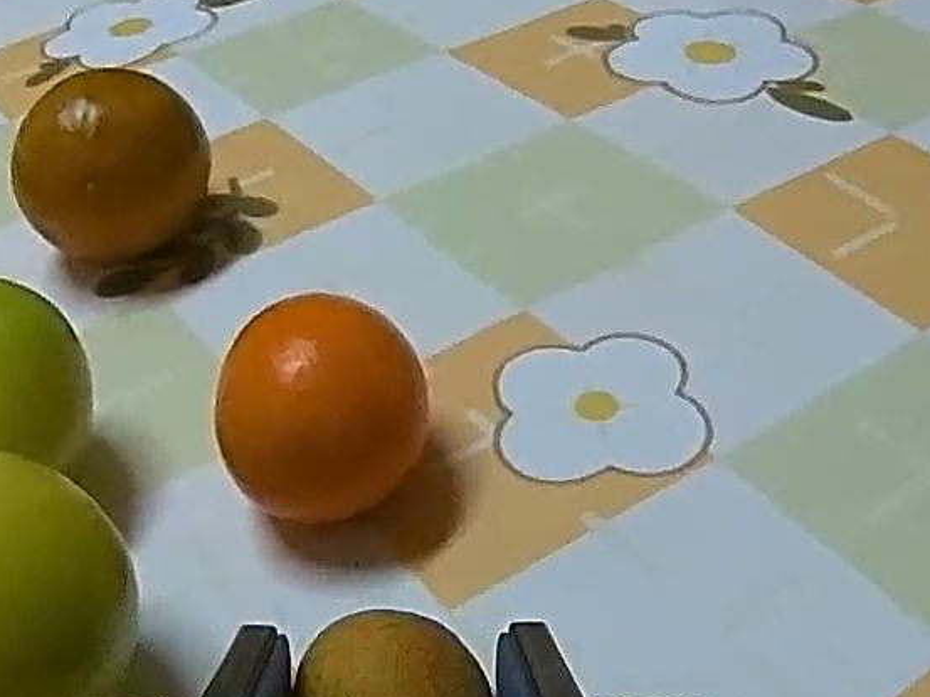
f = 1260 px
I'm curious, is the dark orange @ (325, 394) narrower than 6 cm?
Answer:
yes
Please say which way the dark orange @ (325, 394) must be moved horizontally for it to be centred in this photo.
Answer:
right
